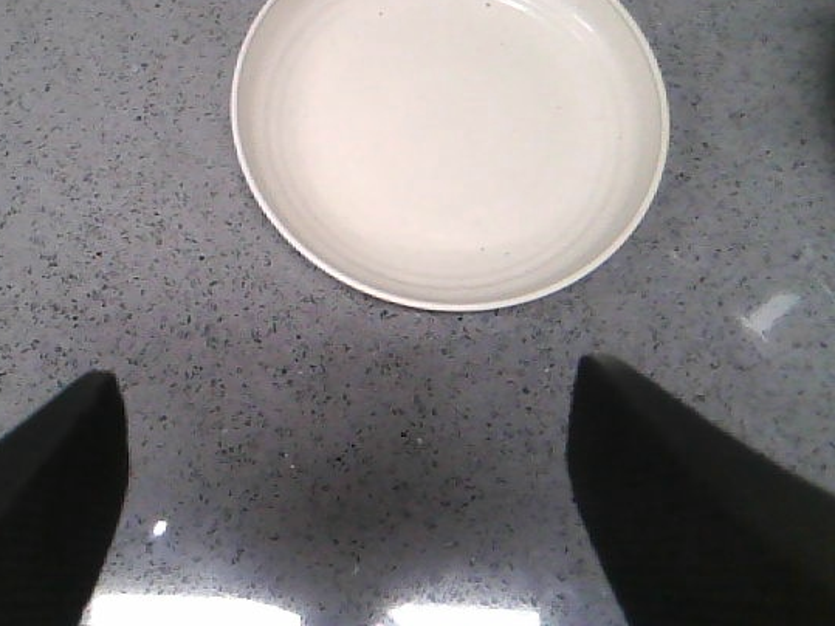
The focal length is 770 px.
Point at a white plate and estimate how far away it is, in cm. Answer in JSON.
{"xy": [448, 107], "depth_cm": 36.6}
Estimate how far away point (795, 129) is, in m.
0.374
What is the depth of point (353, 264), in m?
0.328
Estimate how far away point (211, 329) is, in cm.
33.5
